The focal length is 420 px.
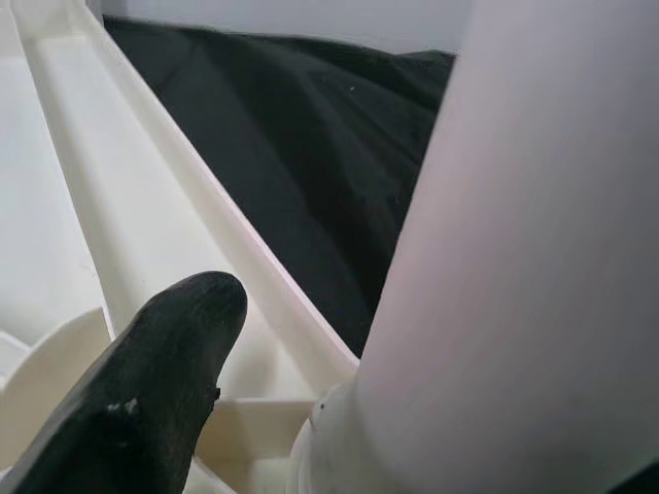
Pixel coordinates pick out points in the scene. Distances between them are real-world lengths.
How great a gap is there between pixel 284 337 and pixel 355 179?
0.331ft

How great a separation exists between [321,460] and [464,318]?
0.142 feet

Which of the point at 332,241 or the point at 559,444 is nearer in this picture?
the point at 559,444

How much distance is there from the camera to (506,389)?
0.213 ft

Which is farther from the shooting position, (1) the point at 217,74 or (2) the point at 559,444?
(1) the point at 217,74

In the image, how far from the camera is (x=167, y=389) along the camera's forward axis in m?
0.063

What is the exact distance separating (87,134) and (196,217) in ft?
0.259

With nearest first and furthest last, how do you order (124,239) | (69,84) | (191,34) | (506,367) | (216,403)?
1. (506,367)
2. (216,403)
3. (124,239)
4. (69,84)
5. (191,34)

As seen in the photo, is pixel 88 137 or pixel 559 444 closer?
pixel 559 444

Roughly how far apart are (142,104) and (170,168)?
0.051 meters

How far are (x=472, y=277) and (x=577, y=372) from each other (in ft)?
0.065

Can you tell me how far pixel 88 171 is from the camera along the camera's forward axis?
0.600 feet

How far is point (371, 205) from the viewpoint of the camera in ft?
0.643

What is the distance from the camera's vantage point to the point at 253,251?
0.491ft

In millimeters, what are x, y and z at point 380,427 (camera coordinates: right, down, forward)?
(9, 33, 72)

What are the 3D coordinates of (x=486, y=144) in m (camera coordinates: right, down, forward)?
(0.018, -0.011, 0.048)

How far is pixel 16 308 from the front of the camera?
13.0 centimetres

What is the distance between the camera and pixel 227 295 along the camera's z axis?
90 mm

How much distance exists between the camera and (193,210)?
17.8cm

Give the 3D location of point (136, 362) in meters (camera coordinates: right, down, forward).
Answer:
(-0.029, 0.018, 0.062)

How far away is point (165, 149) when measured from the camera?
199 mm

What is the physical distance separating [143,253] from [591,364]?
147 mm

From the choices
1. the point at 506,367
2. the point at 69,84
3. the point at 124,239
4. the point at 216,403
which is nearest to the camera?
the point at 506,367
